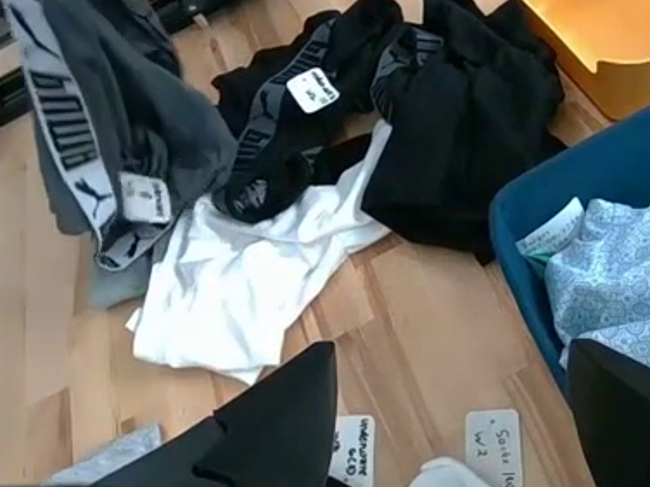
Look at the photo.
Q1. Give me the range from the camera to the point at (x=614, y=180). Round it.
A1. Depth: 29 centimeters.

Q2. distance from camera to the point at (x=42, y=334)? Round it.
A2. That's 56 centimeters.

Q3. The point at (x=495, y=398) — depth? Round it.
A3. Depth: 36 centimeters.

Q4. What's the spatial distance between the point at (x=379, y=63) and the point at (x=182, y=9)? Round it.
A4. Estimated: 35 centimeters.

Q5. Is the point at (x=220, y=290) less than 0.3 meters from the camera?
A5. no

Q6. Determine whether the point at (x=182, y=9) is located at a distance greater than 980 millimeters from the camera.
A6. no

